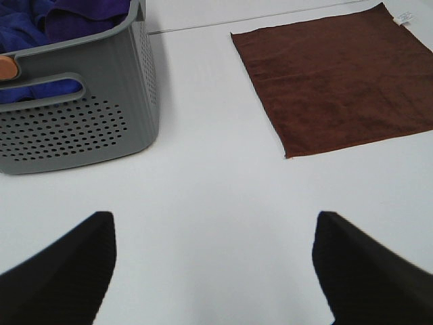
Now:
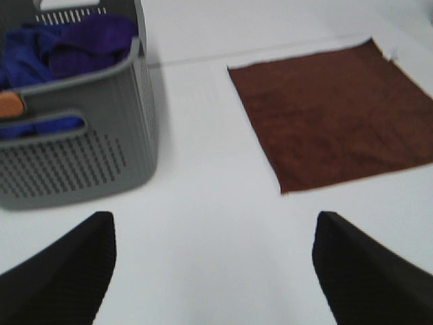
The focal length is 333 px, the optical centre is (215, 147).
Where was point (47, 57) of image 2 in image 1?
[42, 23]
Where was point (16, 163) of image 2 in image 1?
[14, 127]
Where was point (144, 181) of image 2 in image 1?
[146, 147]
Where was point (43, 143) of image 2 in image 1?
[40, 107]
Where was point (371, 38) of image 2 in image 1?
[381, 3]
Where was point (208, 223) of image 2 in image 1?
[212, 188]
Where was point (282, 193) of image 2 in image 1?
[287, 158]
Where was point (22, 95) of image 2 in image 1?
[16, 57]
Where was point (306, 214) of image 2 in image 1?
[311, 179]
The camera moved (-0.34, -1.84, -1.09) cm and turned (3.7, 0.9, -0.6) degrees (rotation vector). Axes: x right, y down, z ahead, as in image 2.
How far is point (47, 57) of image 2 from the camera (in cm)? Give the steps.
In image 1: (42, 23)
Lens distortion: small
With the camera's turn undone = (42, 23) rotated by (-3.7, -0.9, 0.6) degrees = (40, 44)
Parallax in y = 44 - 57 = -13 px
Pixels from centre = 44 - 147 = -103 px
Depth = (focal length × move down - pixels from centre × move ahead) / parallax = (333 × (-1.84) - (-103) × (-1.09)) / (-13) = (-612.72 - 112.27) / (-13) = -724.99 / (-13) = 55.8 cm
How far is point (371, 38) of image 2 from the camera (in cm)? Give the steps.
In image 1: (381, 3)
Lens distortion: small
With the camera's turn undone = (381, 3) rotated by (-3.7, -0.9, 0.6) degrees = (372, 30)
Parallax in y = 30 - 38 = -8 px, too small to triangulate
Depth by eye ≈ 75.7 cm
